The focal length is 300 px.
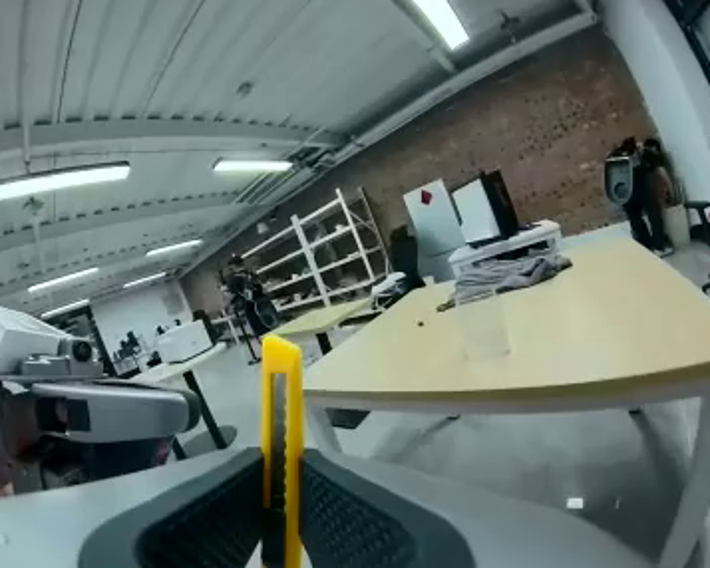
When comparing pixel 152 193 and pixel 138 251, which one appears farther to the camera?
pixel 138 251

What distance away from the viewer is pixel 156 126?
2.26 metres

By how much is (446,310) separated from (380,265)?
410.6cm

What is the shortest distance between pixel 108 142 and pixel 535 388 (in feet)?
10.15

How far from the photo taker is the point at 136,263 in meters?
4.70

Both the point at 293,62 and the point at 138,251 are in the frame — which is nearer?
the point at 293,62

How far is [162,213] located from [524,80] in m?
5.37

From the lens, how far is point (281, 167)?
12.874ft

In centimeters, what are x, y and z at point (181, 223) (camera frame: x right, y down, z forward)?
(-314.1, -118.2, 492.0)

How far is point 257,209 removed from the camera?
18.550ft

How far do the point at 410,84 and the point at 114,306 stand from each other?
6.18m

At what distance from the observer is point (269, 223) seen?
5610 millimetres

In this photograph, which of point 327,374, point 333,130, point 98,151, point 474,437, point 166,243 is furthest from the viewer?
point 166,243

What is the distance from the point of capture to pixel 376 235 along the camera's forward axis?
502.8cm

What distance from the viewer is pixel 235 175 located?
14.697 ft

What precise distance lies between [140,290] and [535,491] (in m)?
6.34

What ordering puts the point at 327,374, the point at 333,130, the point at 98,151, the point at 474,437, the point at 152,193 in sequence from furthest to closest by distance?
1. the point at 333,130
2. the point at 152,193
3. the point at 98,151
4. the point at 474,437
5. the point at 327,374

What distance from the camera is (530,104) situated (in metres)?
3.35

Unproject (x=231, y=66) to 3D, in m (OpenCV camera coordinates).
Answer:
(-0.973, -1.921, 2.169)

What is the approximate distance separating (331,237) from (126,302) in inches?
161.40

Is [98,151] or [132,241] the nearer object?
[98,151]

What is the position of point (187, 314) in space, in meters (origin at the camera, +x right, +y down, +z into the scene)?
(-3.440, 0.617, 5.571)

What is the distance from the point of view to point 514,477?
109.1 cm
